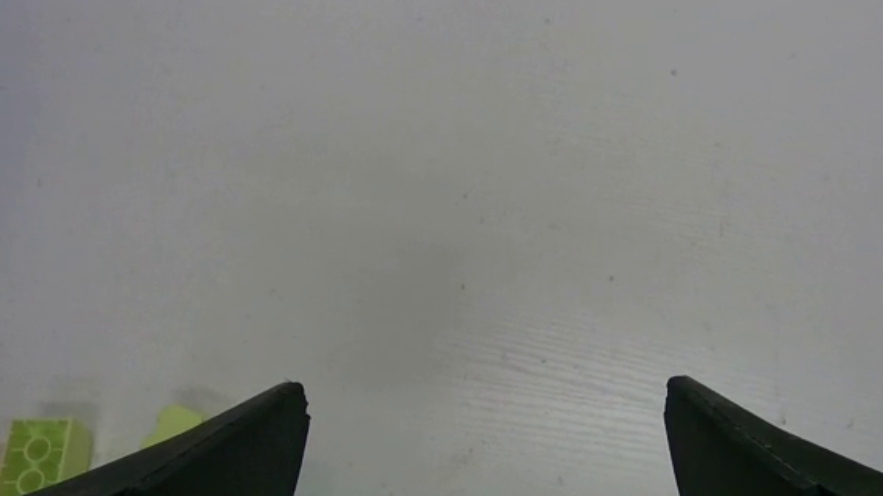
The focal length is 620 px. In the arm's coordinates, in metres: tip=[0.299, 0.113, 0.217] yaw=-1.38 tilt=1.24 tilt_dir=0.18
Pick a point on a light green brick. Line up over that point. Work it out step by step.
Light green brick: pixel (48, 451)
Spot straight below the gripper: (497, 479)
Gap right in the picture ≈ -0.226 m
Gap up in the picture ≈ 0.014 m
Picture right, in the arm's axes = (cos(yaw), sin(yaw)) = (cos(-1.38), sin(-1.38)) = (0.190, -0.982)
Picture up, in the arm's axes = (-sin(yaw), cos(yaw)) = (0.982, 0.190)
Move = gap right * picture right + gap up * picture up = -0.226 * (0.190, -0.982) + 0.014 * (0.982, 0.190) = (-0.029, 0.225) m
Goal = tip + move = (0.299, 0.113) + (-0.029, 0.225) = (0.270, 0.338) m
Distance to move = sqrt((-0.029)^2 + 0.225^2) = 0.227 m
Lined up to begin with (within 0.02 m)? 0.227 >= 0.02, so no
